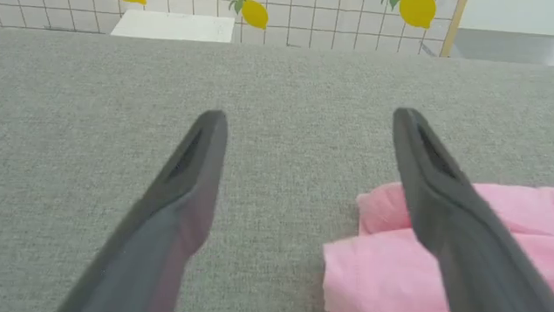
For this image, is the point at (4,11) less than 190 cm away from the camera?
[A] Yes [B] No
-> A
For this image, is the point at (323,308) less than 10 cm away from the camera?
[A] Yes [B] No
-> B
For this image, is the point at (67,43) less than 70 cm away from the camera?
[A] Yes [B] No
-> A
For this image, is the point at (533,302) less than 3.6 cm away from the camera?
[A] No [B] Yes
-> A
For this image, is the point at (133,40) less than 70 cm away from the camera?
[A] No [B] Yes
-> B
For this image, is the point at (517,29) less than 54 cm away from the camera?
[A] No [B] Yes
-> A
